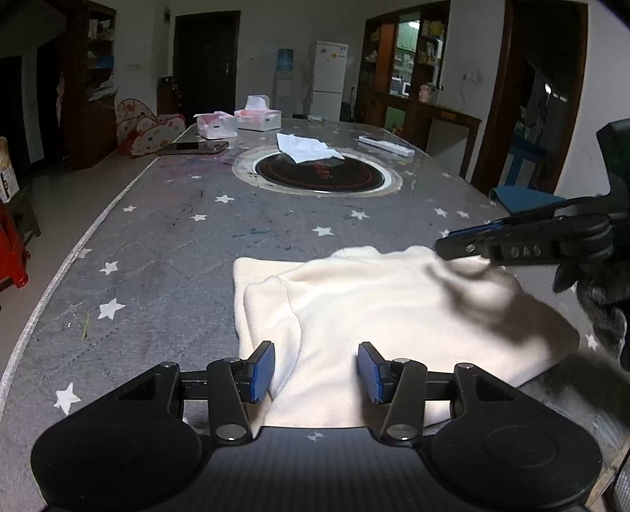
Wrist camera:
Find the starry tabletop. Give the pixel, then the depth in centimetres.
column 177, row 244, 28.0 centimetres
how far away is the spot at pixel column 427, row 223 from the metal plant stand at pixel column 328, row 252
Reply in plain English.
The camera can't see the metal plant stand from here.
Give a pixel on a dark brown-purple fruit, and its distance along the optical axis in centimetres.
I can't spot any dark brown-purple fruit.
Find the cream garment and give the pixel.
column 393, row 315
